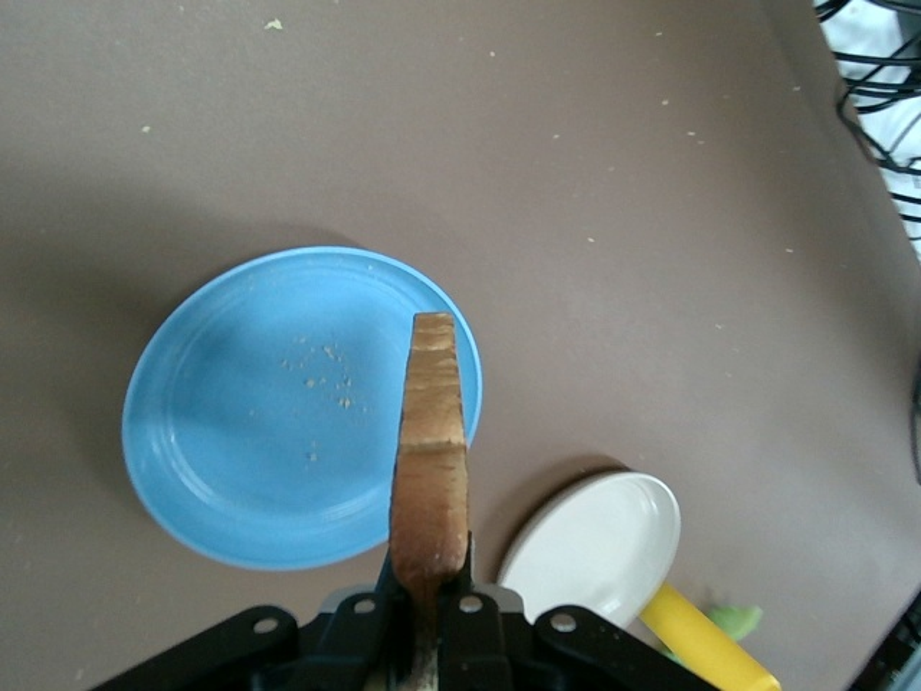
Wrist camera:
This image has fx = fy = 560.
(1) If only the right half of the picture were blacked out, would the blue plate near (x=259, y=418) be mostly blacked out too?
a) yes
b) no
Solution: b
(2) Is the part of the blue plate near (x=259, y=418) lost if only the left half of the frame is kept?
a) no
b) yes
Solution: a
